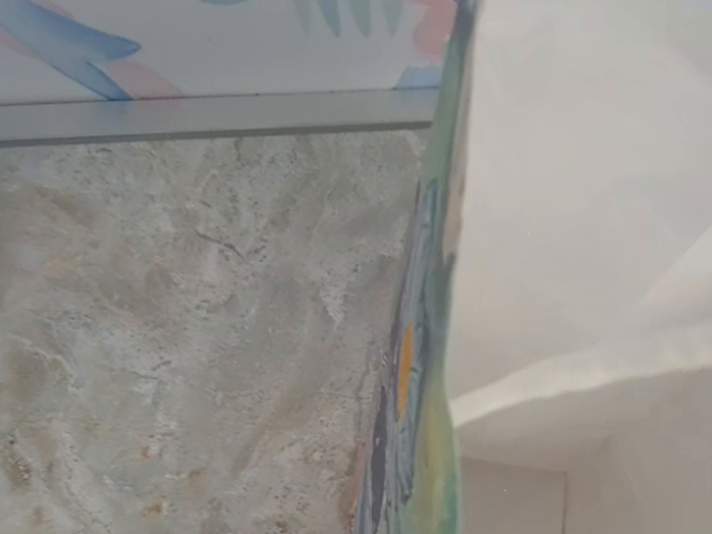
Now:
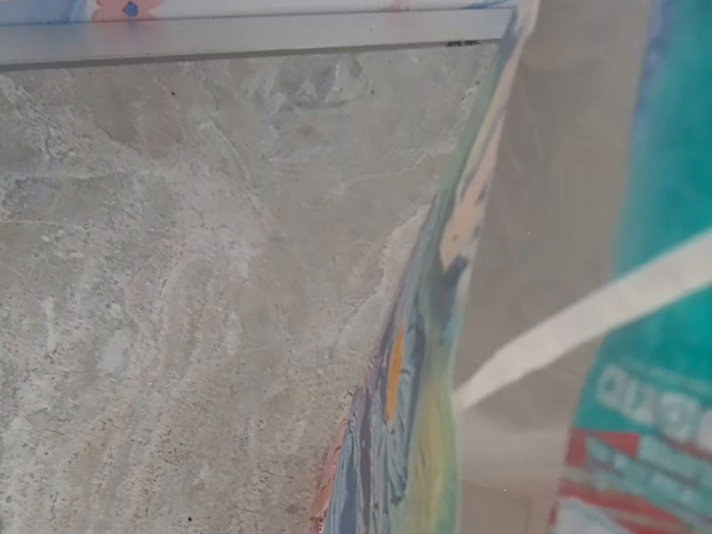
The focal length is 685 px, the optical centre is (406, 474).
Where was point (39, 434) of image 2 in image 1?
hidden
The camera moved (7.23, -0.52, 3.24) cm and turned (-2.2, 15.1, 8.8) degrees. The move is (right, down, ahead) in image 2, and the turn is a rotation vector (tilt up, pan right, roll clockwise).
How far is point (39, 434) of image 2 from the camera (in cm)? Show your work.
In image 1: hidden, so can't triangulate
Depth by eye: about 31.5 cm
